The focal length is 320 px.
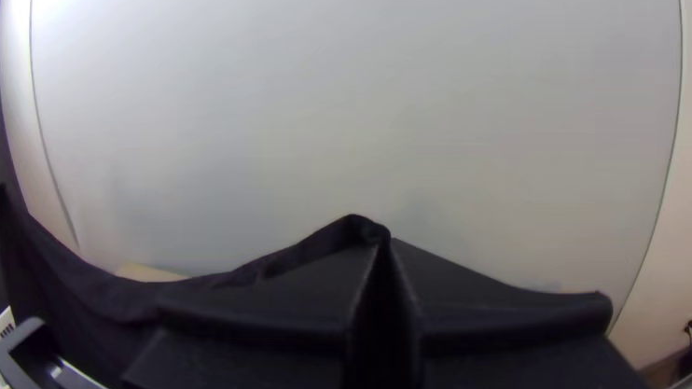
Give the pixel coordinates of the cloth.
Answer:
[350,229]

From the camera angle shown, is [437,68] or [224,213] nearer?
[437,68]

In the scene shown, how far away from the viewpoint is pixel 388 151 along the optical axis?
0.552 metres

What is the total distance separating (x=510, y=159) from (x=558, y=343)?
0.555 metres

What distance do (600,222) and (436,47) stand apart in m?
0.517

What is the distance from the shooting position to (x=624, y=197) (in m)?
0.503

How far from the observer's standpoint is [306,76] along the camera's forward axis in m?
0.520

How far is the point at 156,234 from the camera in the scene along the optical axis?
0.753 meters

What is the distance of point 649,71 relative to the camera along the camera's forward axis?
14.98 inches

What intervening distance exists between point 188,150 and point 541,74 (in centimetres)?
70.5

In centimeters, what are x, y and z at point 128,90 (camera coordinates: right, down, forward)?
(-52.3, -22.5, 59.7)

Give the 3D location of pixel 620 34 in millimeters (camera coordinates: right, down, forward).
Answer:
(500, -286, 370)

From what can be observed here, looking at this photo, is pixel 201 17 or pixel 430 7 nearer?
pixel 430 7

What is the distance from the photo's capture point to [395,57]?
0.481 meters

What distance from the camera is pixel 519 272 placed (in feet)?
2.019

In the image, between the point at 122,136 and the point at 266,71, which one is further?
the point at 122,136

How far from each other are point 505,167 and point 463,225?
0.138m

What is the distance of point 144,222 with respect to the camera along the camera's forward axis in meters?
0.746
